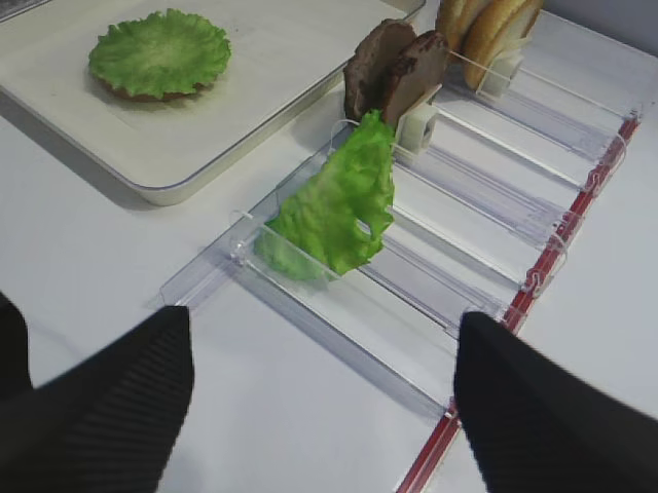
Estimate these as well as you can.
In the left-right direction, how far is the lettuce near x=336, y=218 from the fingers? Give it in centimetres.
Right: 0.5 cm.
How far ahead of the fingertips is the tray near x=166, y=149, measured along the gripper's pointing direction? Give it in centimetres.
28.0 cm.
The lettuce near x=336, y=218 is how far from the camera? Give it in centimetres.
29.6 cm.
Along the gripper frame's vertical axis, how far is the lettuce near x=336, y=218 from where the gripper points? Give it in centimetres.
Down: 3.4 cm.
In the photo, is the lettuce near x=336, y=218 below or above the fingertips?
Above.
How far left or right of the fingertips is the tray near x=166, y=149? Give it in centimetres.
Left: 12.5 cm.
